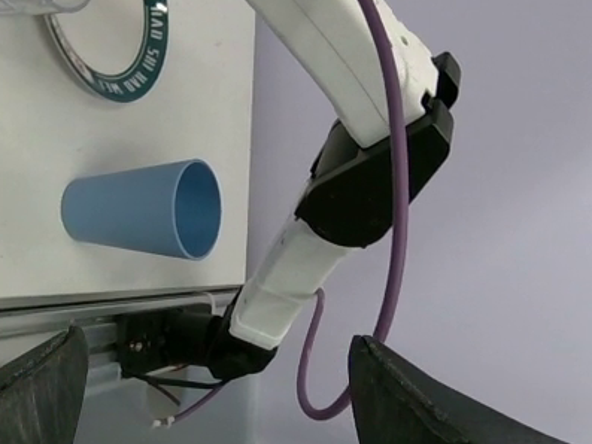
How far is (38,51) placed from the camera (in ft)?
1.617

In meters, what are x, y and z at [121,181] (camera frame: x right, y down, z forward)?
(-0.152, -0.036, 0.501)

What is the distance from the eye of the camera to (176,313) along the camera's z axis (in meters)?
0.657

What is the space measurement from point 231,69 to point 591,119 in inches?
19.41

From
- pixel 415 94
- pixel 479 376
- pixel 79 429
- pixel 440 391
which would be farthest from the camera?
pixel 479 376

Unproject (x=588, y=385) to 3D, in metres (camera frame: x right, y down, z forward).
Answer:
(0.392, 0.221, 0.804)

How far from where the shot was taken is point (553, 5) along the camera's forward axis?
85.3 cm

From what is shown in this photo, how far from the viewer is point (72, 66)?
505 mm

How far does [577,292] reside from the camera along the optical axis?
81.5cm

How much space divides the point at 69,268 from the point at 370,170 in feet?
0.996

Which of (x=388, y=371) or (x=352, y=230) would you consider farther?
(x=352, y=230)

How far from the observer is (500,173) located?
85.7 cm

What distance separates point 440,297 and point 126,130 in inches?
20.09

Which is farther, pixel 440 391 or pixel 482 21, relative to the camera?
pixel 482 21

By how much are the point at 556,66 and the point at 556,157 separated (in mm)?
124

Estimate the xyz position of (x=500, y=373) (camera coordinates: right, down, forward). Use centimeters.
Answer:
(28.8, 21.5, 83.8)

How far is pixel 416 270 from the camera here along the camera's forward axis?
0.882 meters

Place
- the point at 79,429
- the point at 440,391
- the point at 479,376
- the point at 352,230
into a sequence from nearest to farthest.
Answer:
the point at 440,391 < the point at 352,230 < the point at 79,429 < the point at 479,376

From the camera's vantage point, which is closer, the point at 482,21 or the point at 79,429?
the point at 79,429

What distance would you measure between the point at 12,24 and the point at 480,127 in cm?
63.5

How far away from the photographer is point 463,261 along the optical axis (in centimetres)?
86.3

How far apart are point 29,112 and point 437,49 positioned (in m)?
0.617

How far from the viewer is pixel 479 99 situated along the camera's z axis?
2.865 feet
